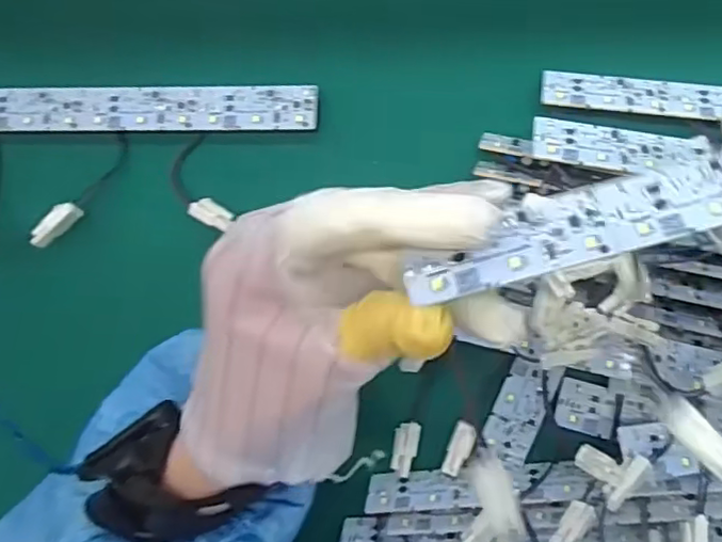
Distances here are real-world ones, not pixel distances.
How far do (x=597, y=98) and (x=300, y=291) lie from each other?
0.635ft

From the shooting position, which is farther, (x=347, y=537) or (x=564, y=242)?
(x=347, y=537)

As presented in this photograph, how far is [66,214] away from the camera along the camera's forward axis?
0.377 m

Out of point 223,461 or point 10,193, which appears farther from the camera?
point 10,193

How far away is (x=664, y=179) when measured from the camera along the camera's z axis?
7.49 inches

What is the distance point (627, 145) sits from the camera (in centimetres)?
29.4

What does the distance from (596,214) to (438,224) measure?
5.0 cm

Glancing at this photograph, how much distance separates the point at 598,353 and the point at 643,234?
127 mm

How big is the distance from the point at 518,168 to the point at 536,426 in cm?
13.0

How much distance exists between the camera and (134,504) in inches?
10.33

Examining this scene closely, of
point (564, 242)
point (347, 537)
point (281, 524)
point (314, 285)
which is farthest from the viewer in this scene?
point (347, 537)

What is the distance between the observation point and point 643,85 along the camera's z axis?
308 millimetres

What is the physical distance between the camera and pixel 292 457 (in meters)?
0.243

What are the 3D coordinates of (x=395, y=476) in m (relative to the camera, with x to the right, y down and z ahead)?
(0.019, 0.101, 0.339)

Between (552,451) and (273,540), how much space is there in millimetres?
138

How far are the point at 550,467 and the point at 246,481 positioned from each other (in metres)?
0.157

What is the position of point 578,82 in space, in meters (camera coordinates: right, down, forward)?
(0.113, -0.097, 0.316)

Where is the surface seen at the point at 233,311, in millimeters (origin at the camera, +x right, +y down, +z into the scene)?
(-38, 11, 212)

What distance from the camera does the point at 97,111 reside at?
38.1 cm

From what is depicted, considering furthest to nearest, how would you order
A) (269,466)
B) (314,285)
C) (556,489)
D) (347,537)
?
(347,537) > (556,489) > (269,466) > (314,285)

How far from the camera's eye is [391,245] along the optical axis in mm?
190

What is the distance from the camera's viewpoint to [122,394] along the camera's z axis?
32.4cm

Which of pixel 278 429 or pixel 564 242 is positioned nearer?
pixel 564 242
